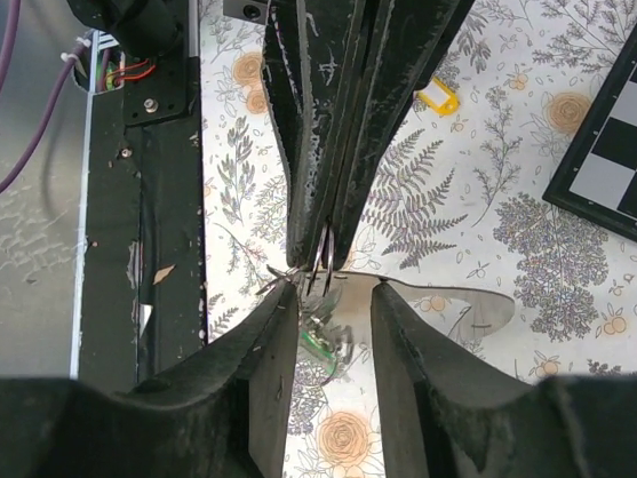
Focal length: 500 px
1. Along the line the hand is pointing, how far ahead of the fingertips does the yellow-tagged key lie? (in m)
0.296
2. In the left-right direction, how far is the yellow-tagged key from the fingers? (in m)
right: 0.094
